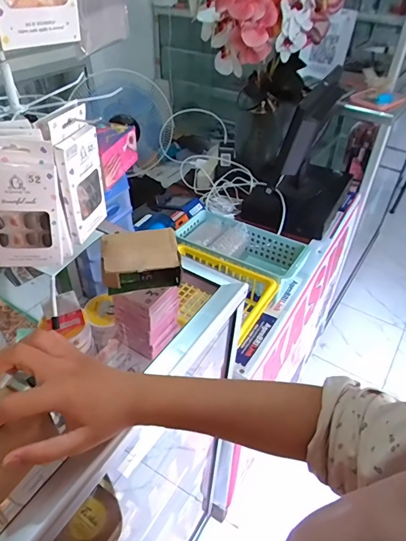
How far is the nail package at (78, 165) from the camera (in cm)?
44.1
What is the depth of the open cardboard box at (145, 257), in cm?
53.2
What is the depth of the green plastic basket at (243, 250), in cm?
90.7
